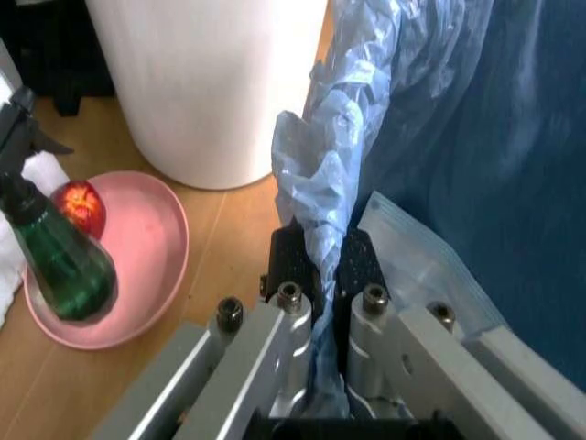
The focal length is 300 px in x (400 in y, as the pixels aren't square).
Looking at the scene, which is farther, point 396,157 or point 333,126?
point 396,157

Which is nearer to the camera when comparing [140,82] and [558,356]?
[558,356]

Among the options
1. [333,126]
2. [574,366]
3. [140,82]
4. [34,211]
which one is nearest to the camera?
[333,126]

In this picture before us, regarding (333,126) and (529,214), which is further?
(529,214)

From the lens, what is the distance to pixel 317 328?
0.344 ft

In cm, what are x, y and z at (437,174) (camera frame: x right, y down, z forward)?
(11.5, -2.7, 23.0)

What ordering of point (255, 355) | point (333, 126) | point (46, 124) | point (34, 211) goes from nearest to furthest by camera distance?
point (255, 355) → point (333, 126) → point (34, 211) → point (46, 124)

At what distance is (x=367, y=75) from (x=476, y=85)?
109 millimetres

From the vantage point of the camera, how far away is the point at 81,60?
54.9 cm

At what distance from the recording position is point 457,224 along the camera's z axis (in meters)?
0.24

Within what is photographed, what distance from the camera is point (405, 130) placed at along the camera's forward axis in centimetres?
20.6

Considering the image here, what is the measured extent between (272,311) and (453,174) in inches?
7.65

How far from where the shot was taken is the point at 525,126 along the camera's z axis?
18.7 cm

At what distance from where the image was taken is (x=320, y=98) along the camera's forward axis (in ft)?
0.41

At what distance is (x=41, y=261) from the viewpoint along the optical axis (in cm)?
31.0

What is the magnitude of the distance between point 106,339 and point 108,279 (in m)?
0.06

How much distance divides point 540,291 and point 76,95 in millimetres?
689

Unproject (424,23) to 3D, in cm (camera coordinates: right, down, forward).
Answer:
(6.9, -7.5, 15.0)

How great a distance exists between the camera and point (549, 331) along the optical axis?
0.678ft

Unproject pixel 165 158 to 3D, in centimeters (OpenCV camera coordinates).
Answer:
(-20.2, -7.6, 47.8)

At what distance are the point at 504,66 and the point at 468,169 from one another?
58mm

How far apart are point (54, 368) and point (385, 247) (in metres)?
0.42

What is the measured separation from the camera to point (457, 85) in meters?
0.19
